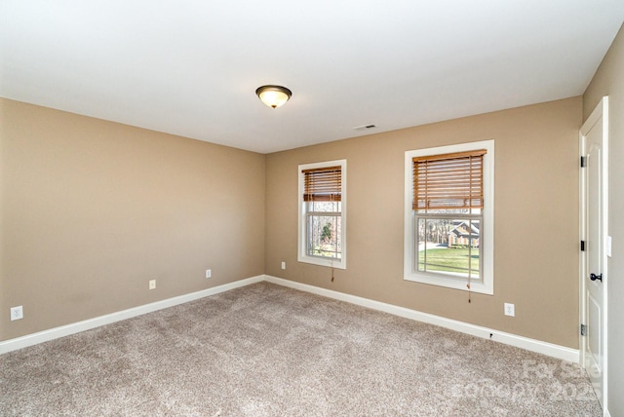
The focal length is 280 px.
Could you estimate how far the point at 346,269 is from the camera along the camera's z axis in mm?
4305

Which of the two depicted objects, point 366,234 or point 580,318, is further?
point 366,234

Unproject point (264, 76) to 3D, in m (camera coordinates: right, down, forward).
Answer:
(-0.38, -1.06, 2.27)

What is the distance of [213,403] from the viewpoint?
2.06 metres

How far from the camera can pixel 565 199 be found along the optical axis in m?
2.70

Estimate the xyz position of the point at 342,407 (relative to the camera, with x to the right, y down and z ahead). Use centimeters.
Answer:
(22, 142, 202)

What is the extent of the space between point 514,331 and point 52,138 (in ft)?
17.3

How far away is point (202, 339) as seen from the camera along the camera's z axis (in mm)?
3055

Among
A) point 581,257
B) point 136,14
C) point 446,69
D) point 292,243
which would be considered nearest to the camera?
point 136,14

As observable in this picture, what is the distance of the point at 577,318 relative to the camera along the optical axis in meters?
2.64

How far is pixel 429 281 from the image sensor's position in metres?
3.52

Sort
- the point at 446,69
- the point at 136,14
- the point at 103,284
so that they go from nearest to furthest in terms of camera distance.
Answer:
the point at 136,14 → the point at 446,69 → the point at 103,284

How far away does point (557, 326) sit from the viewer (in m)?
2.72

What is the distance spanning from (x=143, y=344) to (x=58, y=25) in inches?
110

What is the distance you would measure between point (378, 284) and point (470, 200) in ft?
5.31

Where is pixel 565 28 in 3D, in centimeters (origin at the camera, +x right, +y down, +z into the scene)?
(150, -106, 167)

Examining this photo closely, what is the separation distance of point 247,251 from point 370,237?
7.55 feet

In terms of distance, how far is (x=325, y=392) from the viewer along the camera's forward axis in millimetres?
2197

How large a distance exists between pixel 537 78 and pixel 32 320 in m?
5.25

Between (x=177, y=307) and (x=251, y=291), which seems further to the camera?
(x=251, y=291)

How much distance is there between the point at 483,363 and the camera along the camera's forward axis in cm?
259

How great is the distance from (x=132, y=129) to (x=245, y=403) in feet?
11.3

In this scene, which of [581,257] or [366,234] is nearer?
[581,257]
